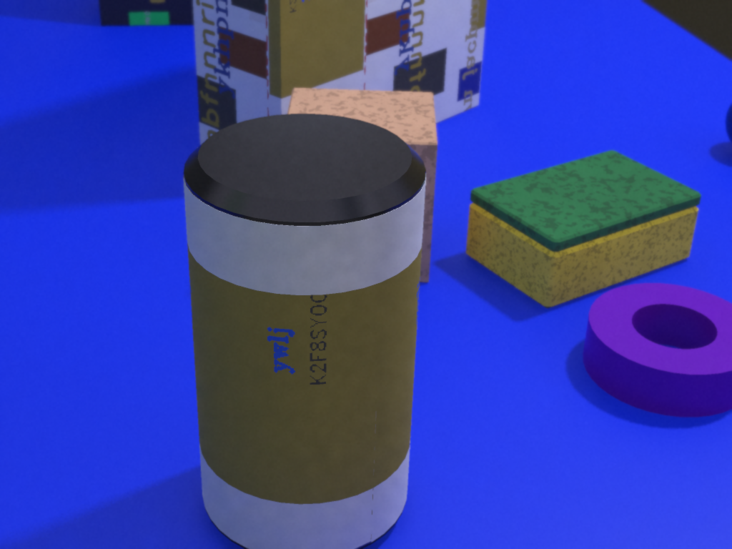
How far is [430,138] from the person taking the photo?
45.6 centimetres

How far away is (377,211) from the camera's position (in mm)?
281

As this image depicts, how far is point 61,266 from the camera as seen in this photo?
489mm

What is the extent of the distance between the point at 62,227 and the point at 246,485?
24.0 centimetres

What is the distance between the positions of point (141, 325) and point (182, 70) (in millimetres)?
301

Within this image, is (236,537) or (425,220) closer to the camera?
(236,537)

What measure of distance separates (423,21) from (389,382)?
33.2 centimetres

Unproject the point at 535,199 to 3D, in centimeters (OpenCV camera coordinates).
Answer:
(7.4, -3.3, 48.4)

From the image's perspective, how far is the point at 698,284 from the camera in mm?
491

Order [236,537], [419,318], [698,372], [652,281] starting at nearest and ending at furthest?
[236,537] < [698,372] < [419,318] < [652,281]

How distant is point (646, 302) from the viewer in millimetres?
439

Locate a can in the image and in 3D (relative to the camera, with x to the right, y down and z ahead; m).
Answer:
(304, 327), at (-0.016, 0.014, 0.291)

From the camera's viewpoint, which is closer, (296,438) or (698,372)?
(296,438)

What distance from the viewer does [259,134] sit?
312 mm

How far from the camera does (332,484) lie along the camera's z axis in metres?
0.32

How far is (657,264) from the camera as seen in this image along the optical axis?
0.50 meters

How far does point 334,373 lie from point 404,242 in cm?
4.0

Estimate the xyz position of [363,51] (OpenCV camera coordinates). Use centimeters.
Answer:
(-0.1, -11.5, 57.1)
